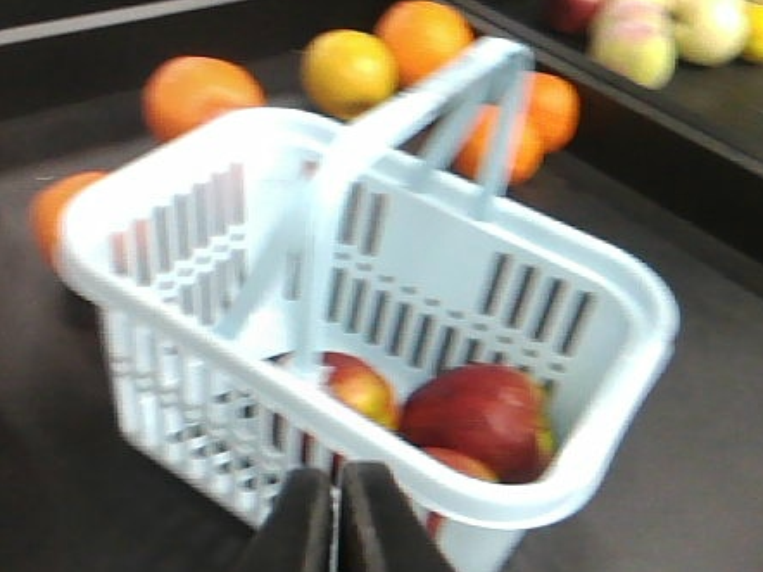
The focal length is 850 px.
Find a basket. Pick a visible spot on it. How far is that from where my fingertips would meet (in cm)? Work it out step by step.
Where the fingertips would meet: at (343, 519), depth ≈ 12.0 cm
Basket: at (351, 275), depth ≈ 52.0 cm
Ahead = object depth − fingertip depth = 52.0 − 12.0 = 40.0 cm
Right of the fingertips ≈ 0.6 cm
Down from the fingertips ≈ -5.0 cm
Total distance = √(ahead² + right² + down²) = √(40.0² + 0.6² + (-5.0)²) = 40.3 cm
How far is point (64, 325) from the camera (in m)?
0.553
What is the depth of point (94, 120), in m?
0.756
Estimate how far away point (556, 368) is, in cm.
46.4
